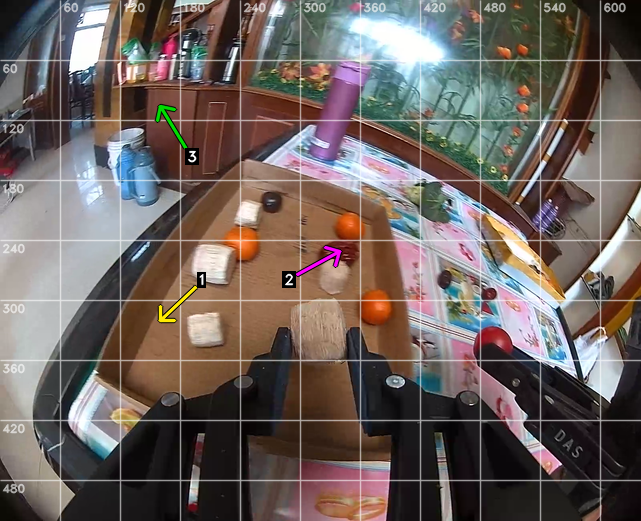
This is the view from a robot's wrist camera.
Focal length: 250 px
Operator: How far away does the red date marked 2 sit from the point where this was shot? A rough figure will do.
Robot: 25 cm
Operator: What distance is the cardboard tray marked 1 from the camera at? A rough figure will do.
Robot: 16 cm
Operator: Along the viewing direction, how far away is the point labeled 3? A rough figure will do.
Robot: 99 cm
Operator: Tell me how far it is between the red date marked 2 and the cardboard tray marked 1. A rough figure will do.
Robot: 18 cm
